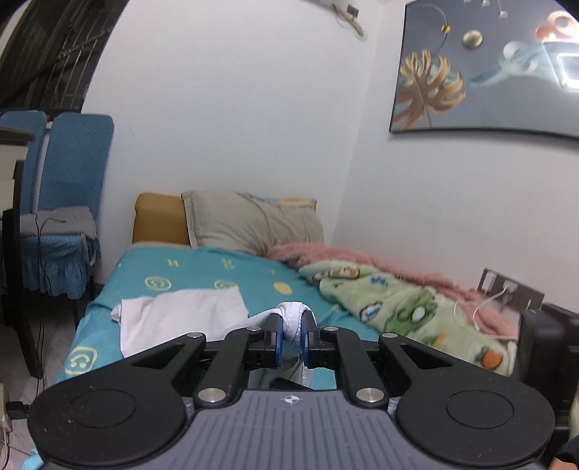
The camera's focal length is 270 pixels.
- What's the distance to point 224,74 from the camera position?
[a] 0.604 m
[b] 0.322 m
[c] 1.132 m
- c
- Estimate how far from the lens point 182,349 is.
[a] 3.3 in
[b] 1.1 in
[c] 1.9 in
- a
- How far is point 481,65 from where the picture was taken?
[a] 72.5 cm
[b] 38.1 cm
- a
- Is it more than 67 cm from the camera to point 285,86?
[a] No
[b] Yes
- b
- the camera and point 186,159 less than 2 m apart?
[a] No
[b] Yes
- b
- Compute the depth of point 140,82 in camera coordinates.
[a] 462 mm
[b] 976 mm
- b
